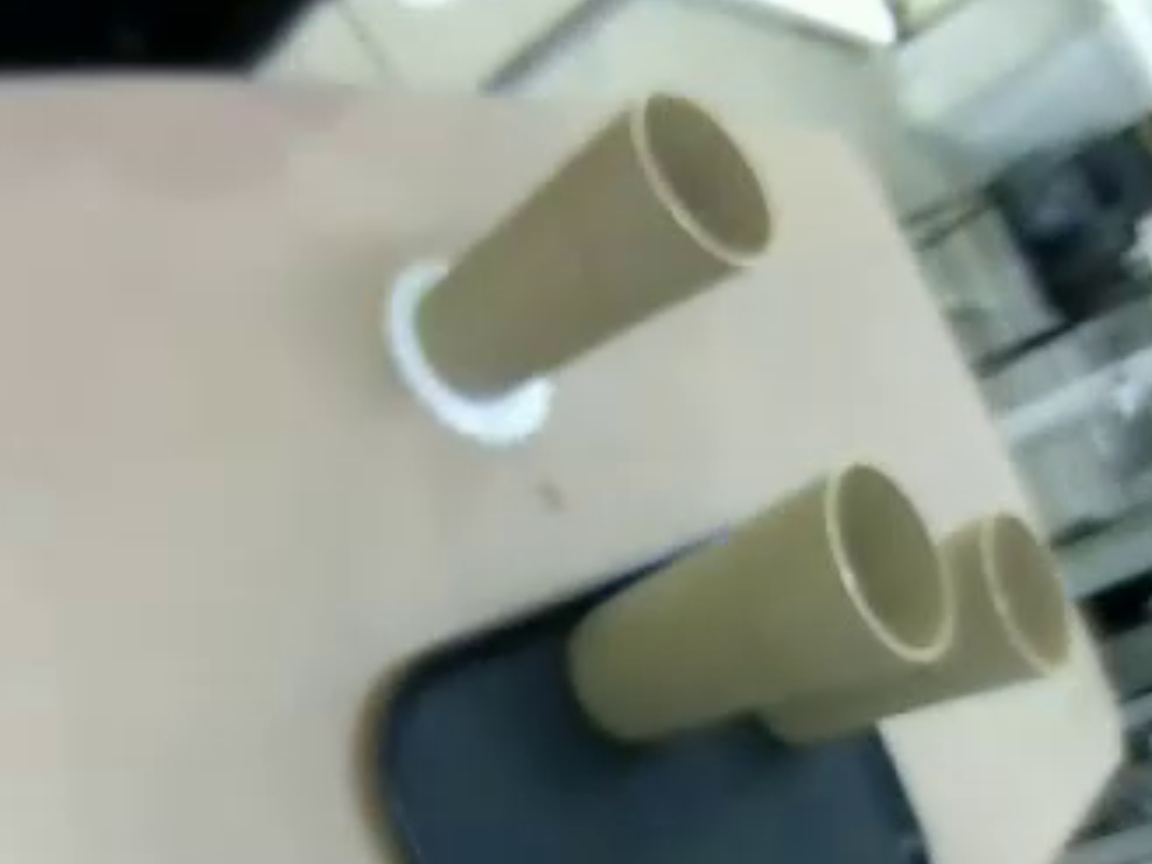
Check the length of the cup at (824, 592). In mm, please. 169 mm
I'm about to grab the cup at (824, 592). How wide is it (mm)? 73 mm
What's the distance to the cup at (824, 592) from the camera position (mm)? 480 mm
